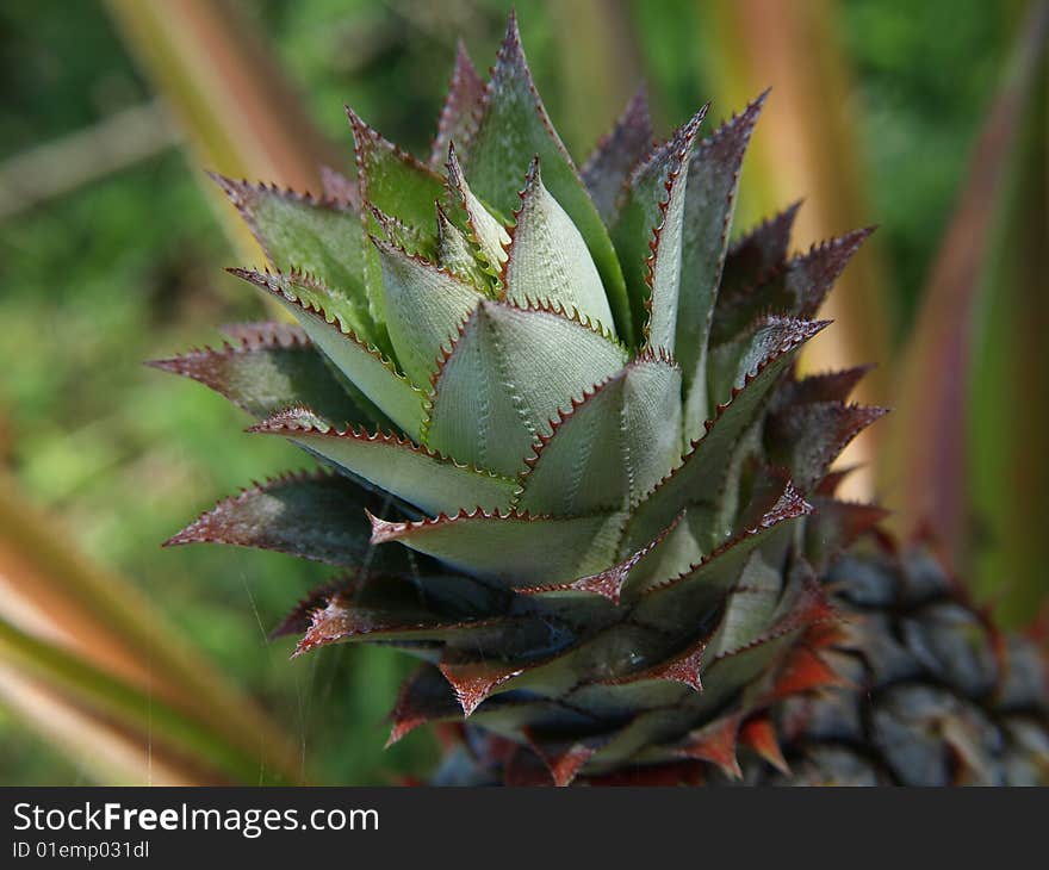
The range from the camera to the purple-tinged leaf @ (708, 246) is 26 cm.
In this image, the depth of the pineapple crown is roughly 23 cm.
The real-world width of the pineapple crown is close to 12 cm.
